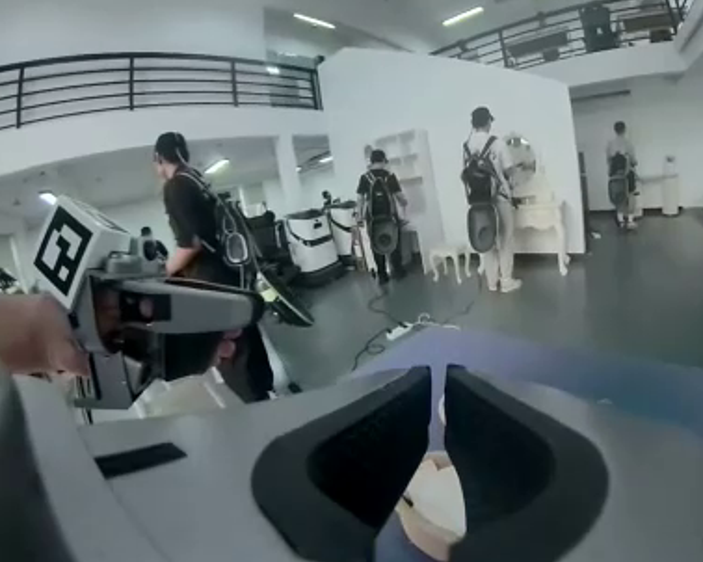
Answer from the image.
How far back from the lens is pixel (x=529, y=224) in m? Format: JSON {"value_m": 2.46}
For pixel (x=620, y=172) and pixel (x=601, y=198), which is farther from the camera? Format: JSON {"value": "pixel (x=601, y=198)"}
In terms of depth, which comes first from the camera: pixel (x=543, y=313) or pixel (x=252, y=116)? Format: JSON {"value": "pixel (x=543, y=313)"}
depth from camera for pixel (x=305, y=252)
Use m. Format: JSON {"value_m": 4.04}
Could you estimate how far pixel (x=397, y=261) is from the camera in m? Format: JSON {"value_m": 3.93}
